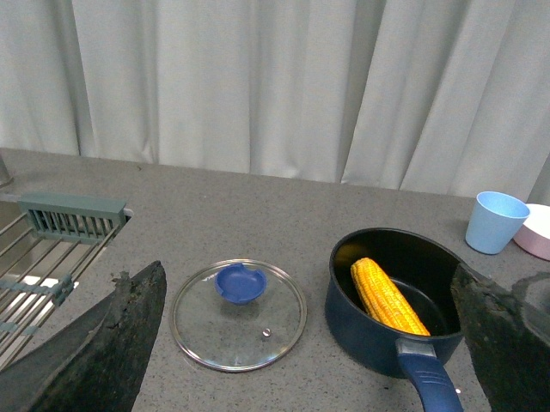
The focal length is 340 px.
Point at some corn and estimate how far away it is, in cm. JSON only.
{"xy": [382, 299], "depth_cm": 38.4}
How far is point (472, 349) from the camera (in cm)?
8.9
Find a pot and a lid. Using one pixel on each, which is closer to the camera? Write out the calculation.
Pot: pixel (418, 265), depth ~ 45.4 cm
Lid: pixel (239, 330), depth ~ 40.6 cm
Depths: 40.6 < 45.4
Answer: lid
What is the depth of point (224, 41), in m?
0.599
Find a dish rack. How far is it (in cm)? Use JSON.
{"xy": [60, 233], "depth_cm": 64.5}
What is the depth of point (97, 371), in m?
0.067
